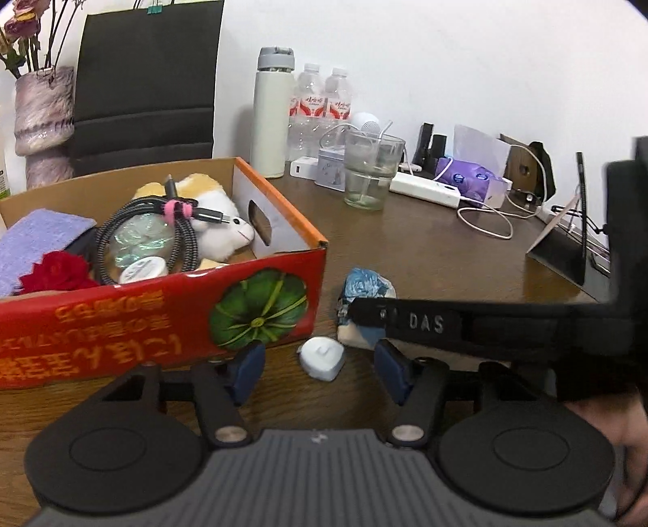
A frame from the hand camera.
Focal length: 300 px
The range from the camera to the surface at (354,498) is 4.2 centimeters.
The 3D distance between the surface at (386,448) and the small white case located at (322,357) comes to 12.5 centimeters.
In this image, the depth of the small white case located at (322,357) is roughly 17.8 centimeters.
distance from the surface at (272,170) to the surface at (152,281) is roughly 41.8 centimeters
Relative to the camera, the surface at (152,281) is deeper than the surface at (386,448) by 6.8 centimeters.
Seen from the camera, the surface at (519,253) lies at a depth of 38.9 centimeters.
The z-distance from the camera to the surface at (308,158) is 55.0 centimeters.
